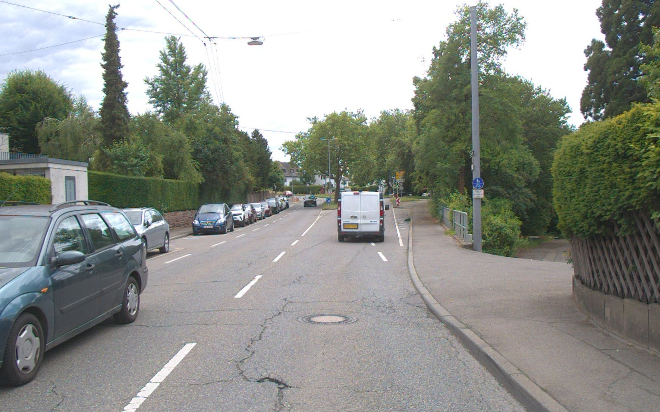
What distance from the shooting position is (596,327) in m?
6.48

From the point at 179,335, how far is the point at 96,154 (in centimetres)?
3301

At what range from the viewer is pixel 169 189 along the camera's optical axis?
113ft

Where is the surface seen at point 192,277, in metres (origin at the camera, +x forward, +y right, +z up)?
(11.68, -2.65, -1.32)

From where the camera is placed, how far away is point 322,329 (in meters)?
7.06

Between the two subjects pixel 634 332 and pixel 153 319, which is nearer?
pixel 634 332

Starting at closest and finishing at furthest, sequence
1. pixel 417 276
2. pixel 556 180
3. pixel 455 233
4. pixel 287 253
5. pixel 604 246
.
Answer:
pixel 604 246, pixel 556 180, pixel 417 276, pixel 287 253, pixel 455 233

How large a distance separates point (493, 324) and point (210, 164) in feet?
121

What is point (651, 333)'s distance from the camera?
18.6 feet

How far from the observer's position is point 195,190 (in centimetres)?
4112

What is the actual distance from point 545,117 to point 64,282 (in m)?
56.5

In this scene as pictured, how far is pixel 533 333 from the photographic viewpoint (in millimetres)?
6323

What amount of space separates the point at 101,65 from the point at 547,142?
41.4 metres

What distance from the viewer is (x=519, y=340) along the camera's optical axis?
19.7 ft

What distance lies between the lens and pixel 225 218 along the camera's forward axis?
32012mm

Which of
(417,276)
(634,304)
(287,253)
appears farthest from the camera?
(287,253)

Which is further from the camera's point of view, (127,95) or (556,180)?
(127,95)

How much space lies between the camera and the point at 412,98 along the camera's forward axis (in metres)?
42.7

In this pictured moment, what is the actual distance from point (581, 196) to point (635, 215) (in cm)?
100

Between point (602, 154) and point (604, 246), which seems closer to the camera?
point (602, 154)

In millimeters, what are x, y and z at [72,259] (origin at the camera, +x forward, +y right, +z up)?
(6118, -2605, -514)

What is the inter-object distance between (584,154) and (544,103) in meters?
53.0

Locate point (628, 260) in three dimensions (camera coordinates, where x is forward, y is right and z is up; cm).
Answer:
(638, 317, -55)
